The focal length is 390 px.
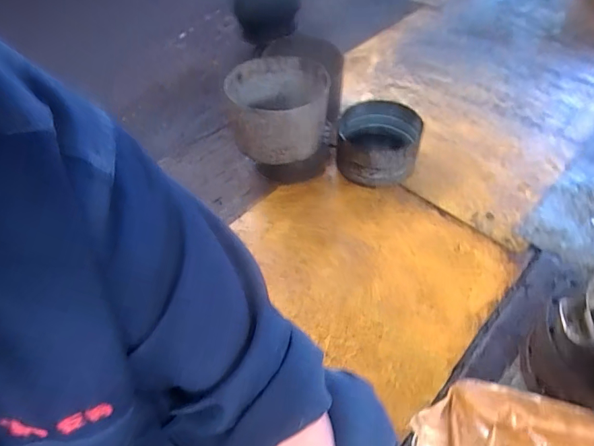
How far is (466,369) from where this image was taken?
821mm

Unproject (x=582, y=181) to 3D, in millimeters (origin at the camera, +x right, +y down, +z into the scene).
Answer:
(824, -120, 1121)

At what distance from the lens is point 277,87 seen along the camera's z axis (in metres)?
1.231

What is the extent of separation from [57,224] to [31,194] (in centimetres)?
1.6

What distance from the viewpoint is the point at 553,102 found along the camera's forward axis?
4.307 ft

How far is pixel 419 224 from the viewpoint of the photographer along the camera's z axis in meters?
1.078

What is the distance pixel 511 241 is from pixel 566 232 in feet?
0.509

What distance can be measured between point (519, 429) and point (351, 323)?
37.5 centimetres

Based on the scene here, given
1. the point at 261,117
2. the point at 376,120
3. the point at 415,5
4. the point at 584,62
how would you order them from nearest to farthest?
the point at 261,117 → the point at 376,120 → the point at 584,62 → the point at 415,5

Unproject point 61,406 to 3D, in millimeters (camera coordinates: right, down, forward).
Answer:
(-135, 106, 223)

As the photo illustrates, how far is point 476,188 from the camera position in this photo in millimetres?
1127

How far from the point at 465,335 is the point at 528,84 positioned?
3.288 feet

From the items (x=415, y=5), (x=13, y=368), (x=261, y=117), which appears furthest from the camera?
(x=415, y=5)

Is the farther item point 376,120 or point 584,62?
point 584,62

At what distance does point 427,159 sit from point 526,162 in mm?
283

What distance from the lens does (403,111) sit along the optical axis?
1.156 metres

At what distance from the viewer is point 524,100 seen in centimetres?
132.4

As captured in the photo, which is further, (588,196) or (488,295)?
(588,196)

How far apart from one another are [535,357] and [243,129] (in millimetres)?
865

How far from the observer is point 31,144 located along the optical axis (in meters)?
0.156

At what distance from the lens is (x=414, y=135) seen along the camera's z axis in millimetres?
1186

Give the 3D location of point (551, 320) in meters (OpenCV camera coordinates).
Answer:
(0.463, 0.177, 0.707)
